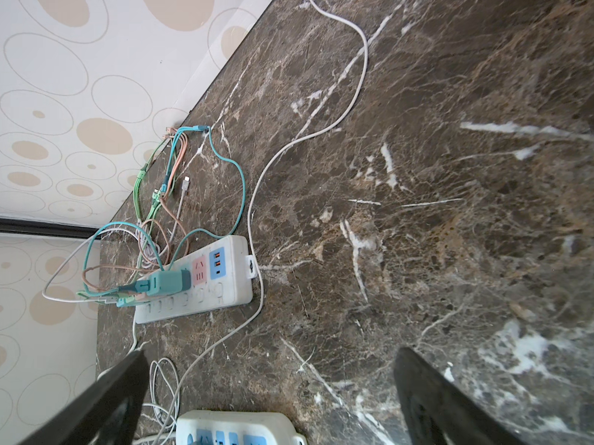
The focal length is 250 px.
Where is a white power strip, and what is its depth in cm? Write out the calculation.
Position in the image: (221, 264)
Edges: (187, 255), (198, 312)
Apparent size = sqrt((198 - 187)^2 + (312 - 255)^2) = 58 px
Real size ≈ 7.8 cm
Depth = focal length * real size / apparent size = 250 * 7.8 / 58 = 33.6 cm
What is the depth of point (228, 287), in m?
0.293
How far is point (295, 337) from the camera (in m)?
0.257
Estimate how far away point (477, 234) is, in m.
0.168
